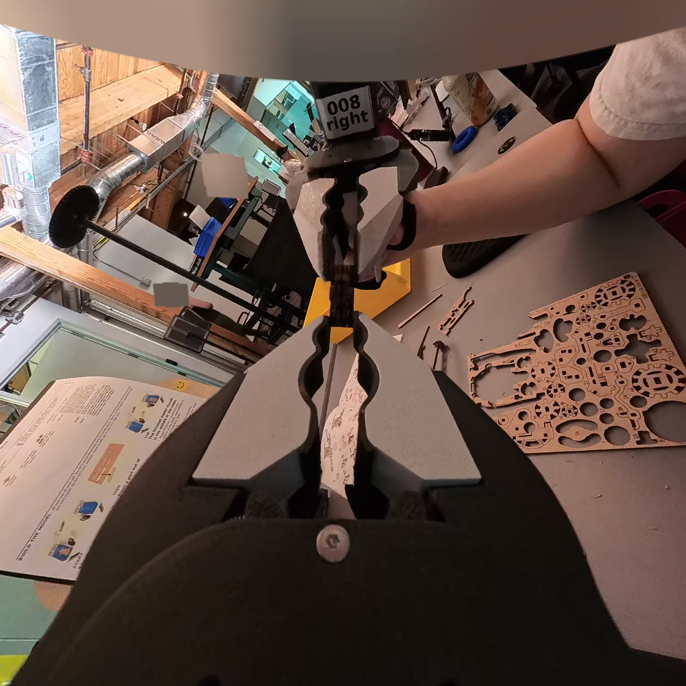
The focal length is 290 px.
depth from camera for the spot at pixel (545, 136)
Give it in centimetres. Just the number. 30.2
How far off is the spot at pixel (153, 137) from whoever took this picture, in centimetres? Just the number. 424.0
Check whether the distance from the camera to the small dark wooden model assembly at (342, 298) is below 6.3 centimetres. No
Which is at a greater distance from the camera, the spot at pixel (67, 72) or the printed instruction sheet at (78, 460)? spot at pixel (67, 72)
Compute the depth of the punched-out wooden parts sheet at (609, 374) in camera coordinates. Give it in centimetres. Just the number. 25.9
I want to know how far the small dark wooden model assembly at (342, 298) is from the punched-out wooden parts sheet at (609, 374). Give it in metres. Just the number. 0.274
